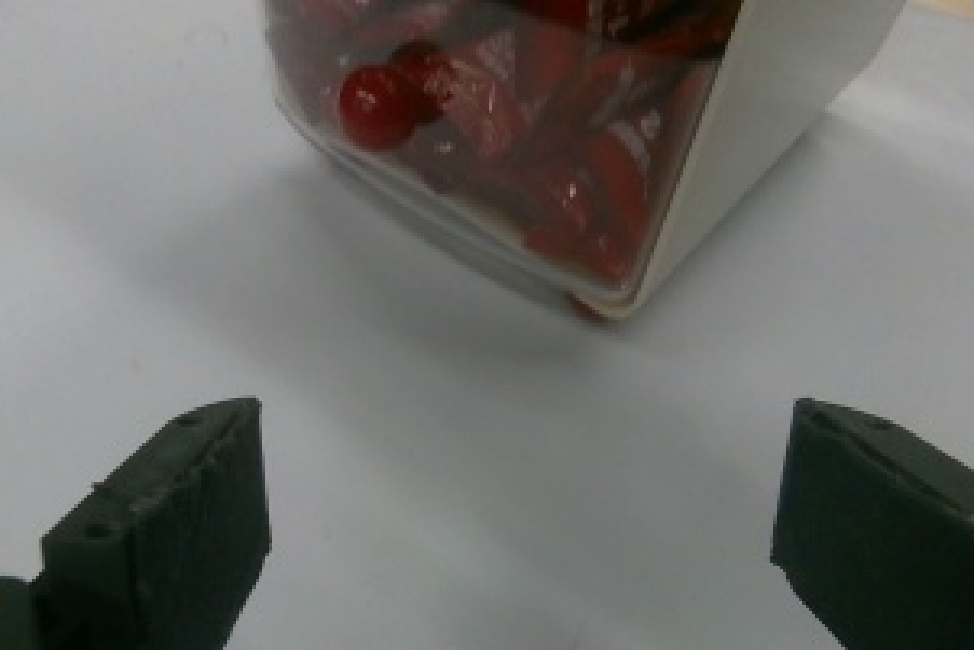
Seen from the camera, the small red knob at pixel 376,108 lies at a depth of 141 mm.
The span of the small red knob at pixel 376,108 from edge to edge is 16 mm.
